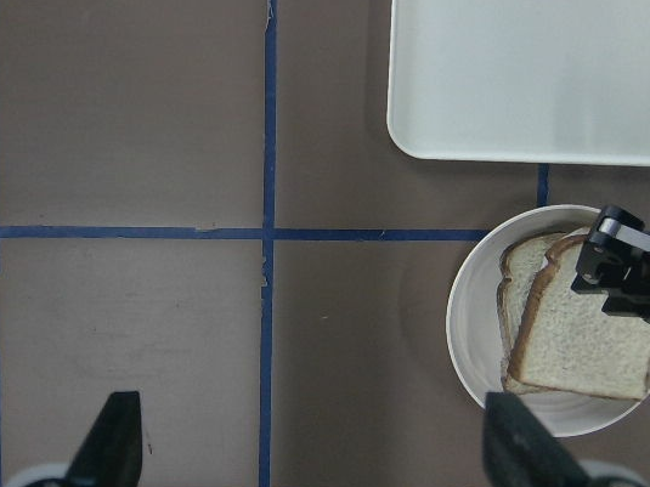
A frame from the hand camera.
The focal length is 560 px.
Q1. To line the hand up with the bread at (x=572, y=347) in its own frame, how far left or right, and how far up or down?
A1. 24.1cm right and 9.7cm down

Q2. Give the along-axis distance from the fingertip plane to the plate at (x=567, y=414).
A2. approximately 31.8cm

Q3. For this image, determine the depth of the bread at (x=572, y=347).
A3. approximately 46.8cm

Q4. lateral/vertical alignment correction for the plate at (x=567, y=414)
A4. 25.1cm right and 16.4cm down

